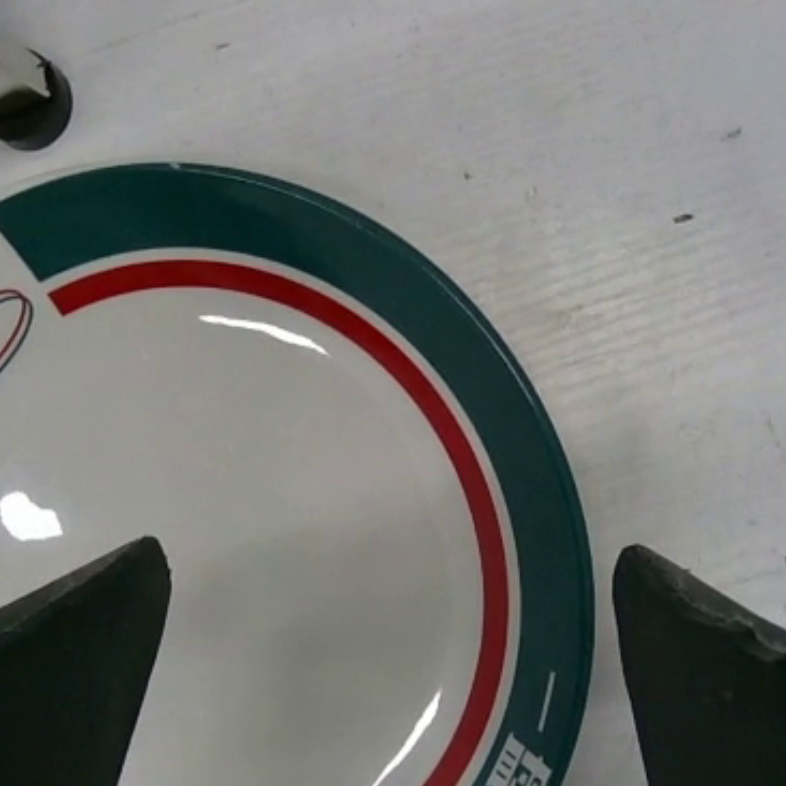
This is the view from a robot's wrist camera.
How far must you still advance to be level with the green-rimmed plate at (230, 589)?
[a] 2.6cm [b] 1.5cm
a
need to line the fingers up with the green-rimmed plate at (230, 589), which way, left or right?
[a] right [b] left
b
